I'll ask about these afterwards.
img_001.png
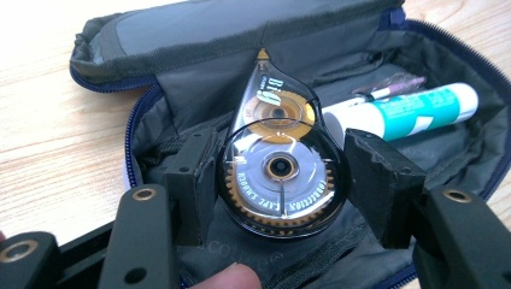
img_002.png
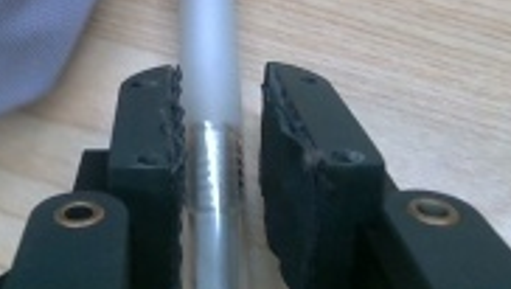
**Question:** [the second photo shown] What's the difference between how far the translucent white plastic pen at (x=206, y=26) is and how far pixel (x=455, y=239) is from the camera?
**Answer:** 1.1 in

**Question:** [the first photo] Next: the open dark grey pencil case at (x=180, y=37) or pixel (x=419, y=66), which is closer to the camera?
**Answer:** the open dark grey pencil case at (x=180, y=37)

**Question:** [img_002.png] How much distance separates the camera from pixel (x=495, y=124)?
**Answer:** 4.7 in

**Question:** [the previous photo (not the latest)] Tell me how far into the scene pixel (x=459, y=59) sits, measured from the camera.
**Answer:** 6.7 in

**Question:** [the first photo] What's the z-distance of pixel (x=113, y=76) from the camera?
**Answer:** 4.8 in

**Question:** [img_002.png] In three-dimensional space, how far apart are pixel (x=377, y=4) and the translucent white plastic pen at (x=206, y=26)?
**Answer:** 1.7 in

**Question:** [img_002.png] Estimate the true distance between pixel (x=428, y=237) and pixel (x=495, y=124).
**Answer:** 2.3 in

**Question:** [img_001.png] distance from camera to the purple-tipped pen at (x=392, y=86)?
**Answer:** 7.0 in

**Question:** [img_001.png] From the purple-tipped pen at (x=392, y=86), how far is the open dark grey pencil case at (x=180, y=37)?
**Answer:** 5.5 in

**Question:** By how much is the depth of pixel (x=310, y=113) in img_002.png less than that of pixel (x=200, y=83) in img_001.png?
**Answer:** 2.3 in

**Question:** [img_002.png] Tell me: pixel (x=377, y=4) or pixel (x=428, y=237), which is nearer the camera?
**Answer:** pixel (x=428, y=237)

